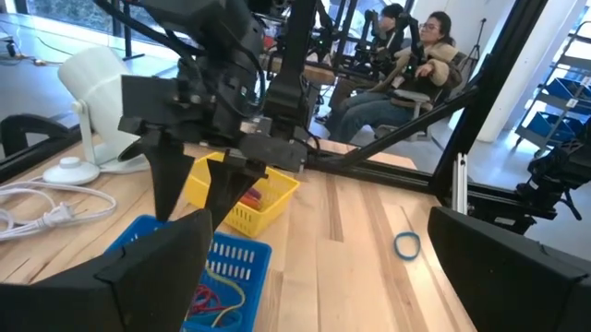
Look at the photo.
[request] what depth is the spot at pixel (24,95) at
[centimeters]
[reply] Roughly 258.8 cm.
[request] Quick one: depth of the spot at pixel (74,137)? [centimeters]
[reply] Maybe 52.7 cm.
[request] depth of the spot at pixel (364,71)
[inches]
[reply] Somewhere near 95.8 in.
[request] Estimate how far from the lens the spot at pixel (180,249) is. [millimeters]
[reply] Roughly 82 mm from the viewpoint.
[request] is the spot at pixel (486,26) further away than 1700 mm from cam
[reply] yep
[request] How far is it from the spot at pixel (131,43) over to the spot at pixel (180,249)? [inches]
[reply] About 190.9 in apart.
